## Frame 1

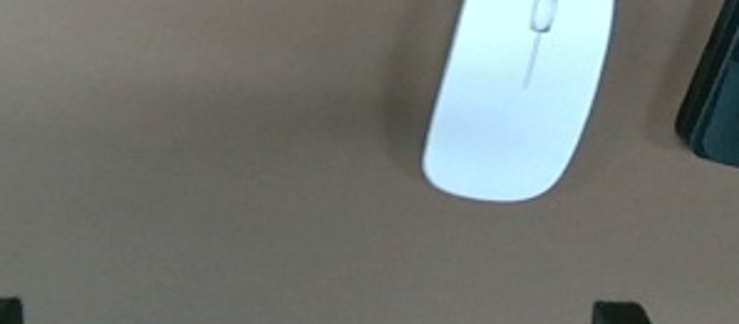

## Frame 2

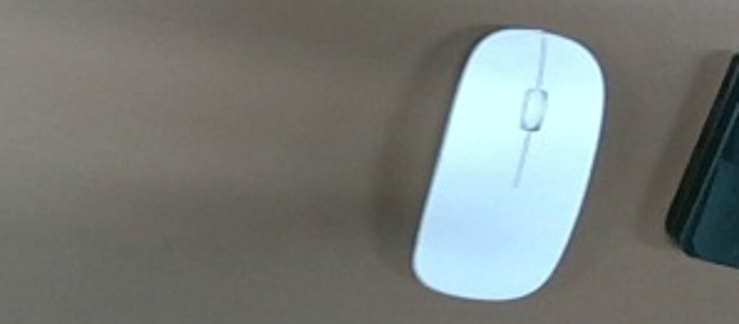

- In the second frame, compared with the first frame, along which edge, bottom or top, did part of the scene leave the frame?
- Bottom
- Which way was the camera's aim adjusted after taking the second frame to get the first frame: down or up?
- Down
